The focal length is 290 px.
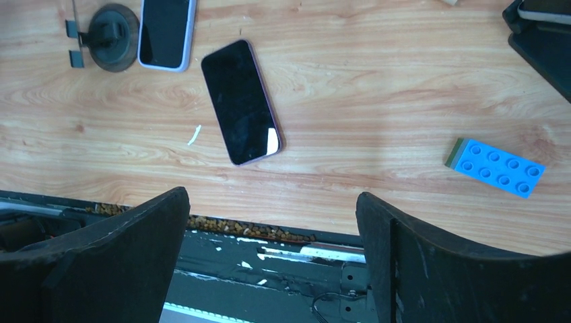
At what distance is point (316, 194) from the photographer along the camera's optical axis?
348 mm

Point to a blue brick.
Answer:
(495, 167)

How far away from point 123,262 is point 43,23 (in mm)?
543

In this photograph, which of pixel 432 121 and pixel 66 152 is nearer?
pixel 432 121

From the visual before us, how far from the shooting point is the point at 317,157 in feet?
1.127

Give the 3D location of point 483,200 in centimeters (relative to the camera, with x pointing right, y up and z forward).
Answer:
(20.8, -4.2, 29.7)

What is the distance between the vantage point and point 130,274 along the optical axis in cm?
9.4

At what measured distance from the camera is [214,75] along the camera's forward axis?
0.363 metres

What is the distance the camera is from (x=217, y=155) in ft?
1.254

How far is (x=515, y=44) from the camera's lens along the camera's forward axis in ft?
0.889

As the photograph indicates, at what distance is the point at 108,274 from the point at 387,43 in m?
0.321

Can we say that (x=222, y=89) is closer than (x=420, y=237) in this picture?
No

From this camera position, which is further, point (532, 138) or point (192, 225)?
point (192, 225)

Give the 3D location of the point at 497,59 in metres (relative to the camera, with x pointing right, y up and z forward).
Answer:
(0.212, 0.099, 0.281)

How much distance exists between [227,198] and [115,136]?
0.662 ft

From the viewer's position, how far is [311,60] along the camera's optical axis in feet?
1.097

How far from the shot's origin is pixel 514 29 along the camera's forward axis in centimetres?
26.4

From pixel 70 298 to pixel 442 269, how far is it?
8.8 cm

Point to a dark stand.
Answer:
(539, 40)
